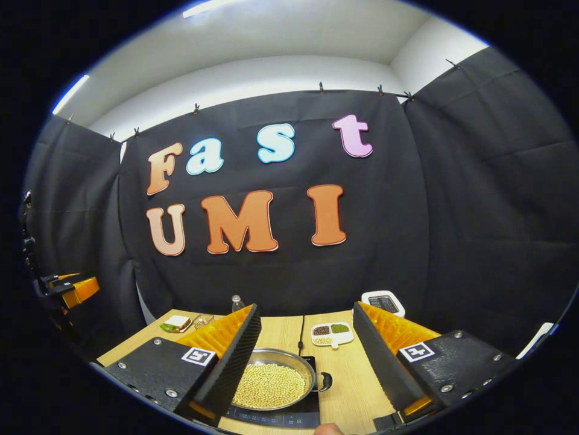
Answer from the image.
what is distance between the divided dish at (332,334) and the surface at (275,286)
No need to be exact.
roughly 0.35 m
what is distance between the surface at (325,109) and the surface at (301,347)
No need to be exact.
roughly 1.10 m
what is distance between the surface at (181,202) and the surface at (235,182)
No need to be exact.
roughly 0.27 m
